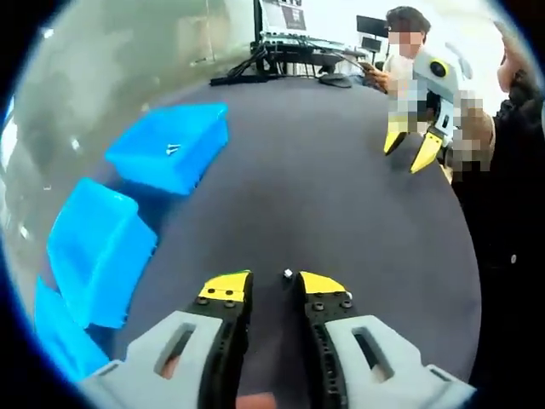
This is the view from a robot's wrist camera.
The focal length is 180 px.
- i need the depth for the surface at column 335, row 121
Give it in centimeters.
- 27.7 cm
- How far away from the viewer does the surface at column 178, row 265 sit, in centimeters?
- 12.9 cm
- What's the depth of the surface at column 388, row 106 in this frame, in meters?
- 0.360 m
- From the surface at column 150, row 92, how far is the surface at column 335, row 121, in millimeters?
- 508 mm
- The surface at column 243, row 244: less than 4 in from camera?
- no
